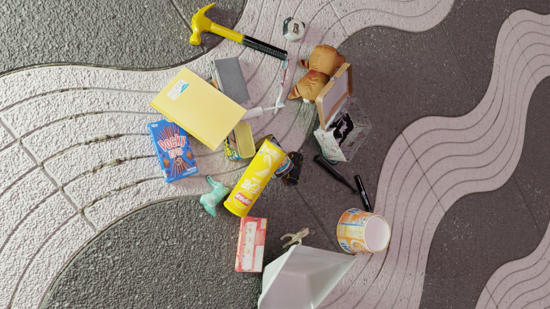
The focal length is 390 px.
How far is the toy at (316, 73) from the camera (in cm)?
122.2
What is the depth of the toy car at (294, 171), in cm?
119.1
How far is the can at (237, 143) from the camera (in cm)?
107.3
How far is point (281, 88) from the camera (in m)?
1.189
